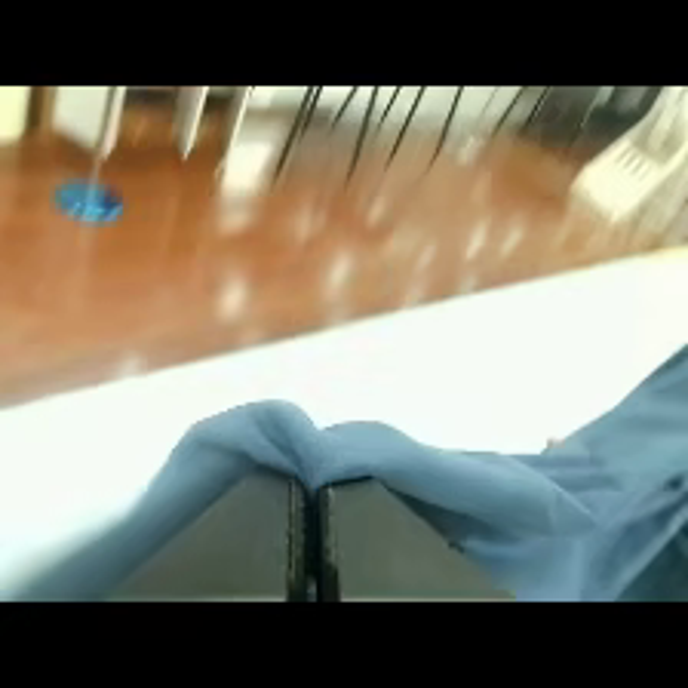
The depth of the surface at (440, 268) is 1.52 metres.
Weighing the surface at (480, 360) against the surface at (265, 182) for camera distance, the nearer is the surface at (480, 360).
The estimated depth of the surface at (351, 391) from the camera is 1.10 metres.
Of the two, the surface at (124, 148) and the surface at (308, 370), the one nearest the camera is the surface at (308, 370).
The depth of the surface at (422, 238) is 1.60 metres.
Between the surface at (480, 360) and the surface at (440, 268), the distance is 0.29 metres.
